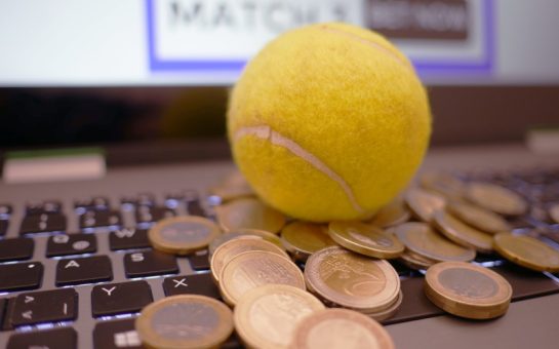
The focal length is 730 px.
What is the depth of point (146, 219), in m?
0.25
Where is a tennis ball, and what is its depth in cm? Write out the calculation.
Pixel: (328, 123)
Edge pixels: (232, 152), (425, 92)
Span in pixels = sqrt((425 - 232)^2 + (152 - 92)^2) = 202 px
Physical span ≈ 6.1 cm
Distance from the camera = focal length * physical span / span in pixels = 730 * 6.1 / 202 = 22.0 cm
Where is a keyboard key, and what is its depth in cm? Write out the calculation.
Pixel: (45, 307)
Edge pixels: (10, 313), (77, 301)
Span in pixels = sqrt((77 - 10)^2 + (313 - 301)^2) = 68 px
Physical span ≈ 1.8 cm
Distance from the camera = focal length * physical span / span in pixels = 730 * 1.8 / 68 = 19.3 cm
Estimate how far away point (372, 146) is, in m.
0.22
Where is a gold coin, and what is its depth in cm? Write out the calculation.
Pixel: (352, 279)
Edge pixels: (306, 266), (397, 293)
Span in pixels = sqrt((397 - 306)^2 + (293 - 266)^2) = 95 px
Physical span ≈ 2.7 cm
Distance from the camera = focal length * physical span / span in pixels = 730 * 2.7 / 95 = 20.7 cm
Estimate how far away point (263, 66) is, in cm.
22.8
